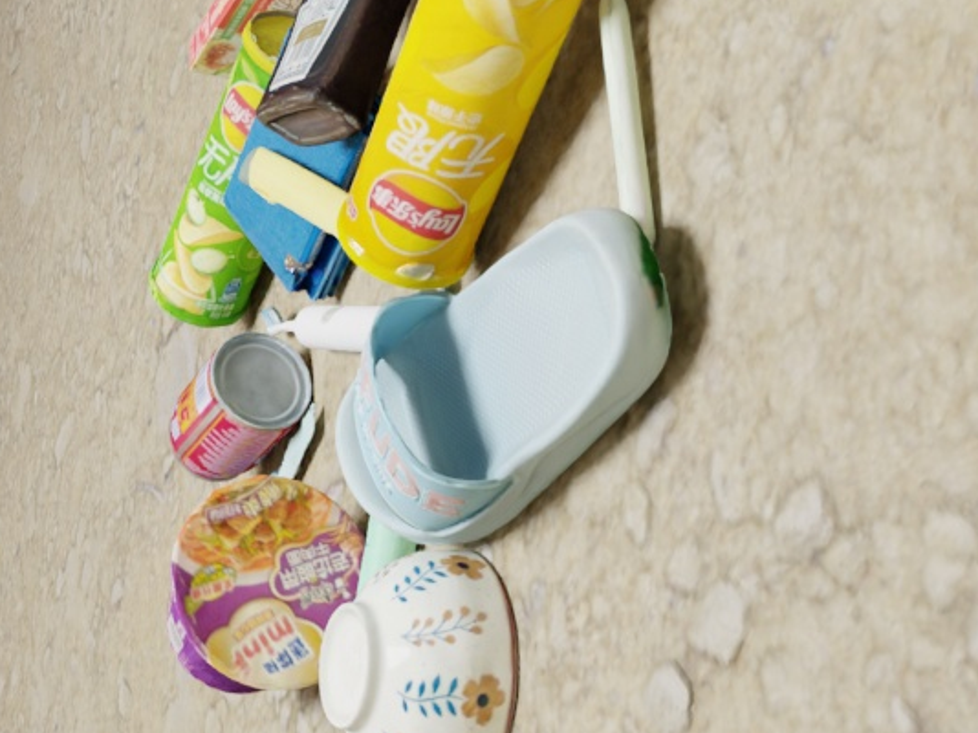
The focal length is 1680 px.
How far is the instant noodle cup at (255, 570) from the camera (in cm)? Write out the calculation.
Opposite edges: (267, 474), (267, 691)
True size parallel to the image plane ≈ 11.8 cm
Size in pixels = 691 − 474 = 217 px
Distance from the camera = focal length × true size ÷ size in pixels = 1680 × 11.8 ÷ 217 = 91.4 cm
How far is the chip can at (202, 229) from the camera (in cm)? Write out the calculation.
Opposite edges: (292, 17), (176, 319)
True size parallel to the image plane ≈ 21.1 cm
Size in pixels = √((292 − 176)² + (319 − 17)²) = 324 px
Distance from the camera = focal length × true size ÷ size in pixels = 1680 × 21.1 ÷ 324 = 109.4 cm
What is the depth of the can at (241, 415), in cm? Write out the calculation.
Opposite edges: (294, 348), (182, 466)
True size parallel to the image plane ≈ 10.1 cm
Size in pixels = √((294 − 182)² + (466 − 348)²) = 163 px
Distance from the camera = focal length × true size ÷ size in pixels = 1680 × 10.1 ÷ 163 = 104.1 cm
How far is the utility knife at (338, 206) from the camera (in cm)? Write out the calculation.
Opposite edges: (247, 157), (447, 286)
True size parallel to the image plane ≈ 13.2 cm
Size in pixels = √((447 − 247)² + (286 − 157)²) = 238 px
Distance from the camera = focal length × true size ÷ size in pixels = 1680 × 13.2 ÷ 238 = 93.2 cm
